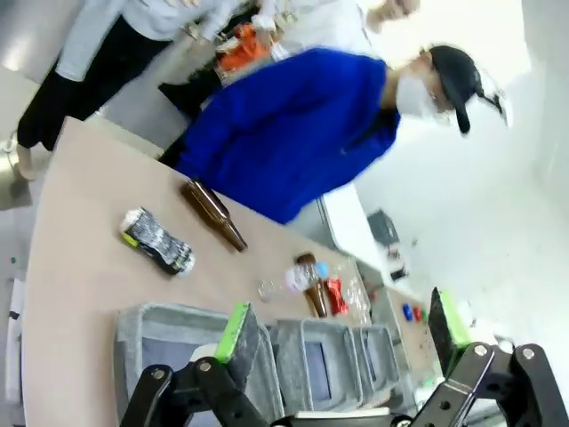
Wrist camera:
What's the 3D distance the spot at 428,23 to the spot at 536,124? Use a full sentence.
The 3D distance between the spot at 428,23 and the spot at 536,124 comes to 5.7 ft.

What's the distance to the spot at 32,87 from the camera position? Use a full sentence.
The distance from the camera to the spot at 32,87 is 3.9 ft.

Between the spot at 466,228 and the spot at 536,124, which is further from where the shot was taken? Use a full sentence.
From the camera's viewpoint, the farther of the spot at 536,124 and the spot at 466,228 is the spot at 466,228.

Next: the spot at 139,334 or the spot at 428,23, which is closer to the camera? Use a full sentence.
Of the spot at 428,23 and the spot at 139,334, the one nearer the lens is the spot at 139,334.

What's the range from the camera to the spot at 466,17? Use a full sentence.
The range from the camera to the spot at 466,17 is 4.8 ft.

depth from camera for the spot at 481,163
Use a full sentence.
The distance from the camera to the spot at 481,163 comes out to 8.4 ft.

